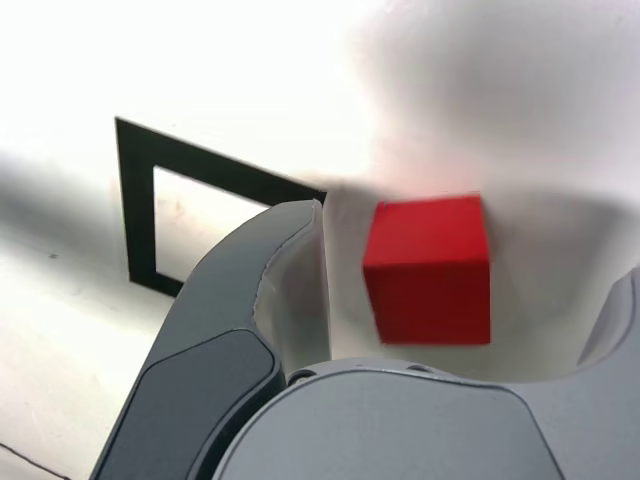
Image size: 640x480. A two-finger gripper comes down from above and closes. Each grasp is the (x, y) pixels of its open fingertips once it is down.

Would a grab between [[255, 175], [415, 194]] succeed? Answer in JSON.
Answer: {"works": false, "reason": "finger_hits_object"}

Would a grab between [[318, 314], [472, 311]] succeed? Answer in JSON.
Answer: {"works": false, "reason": "slips"}

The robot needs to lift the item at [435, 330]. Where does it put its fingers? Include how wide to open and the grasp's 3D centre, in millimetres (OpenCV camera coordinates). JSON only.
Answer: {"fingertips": [[353, 257], [516, 250]], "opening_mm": 63, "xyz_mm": [45, 5, 155]}

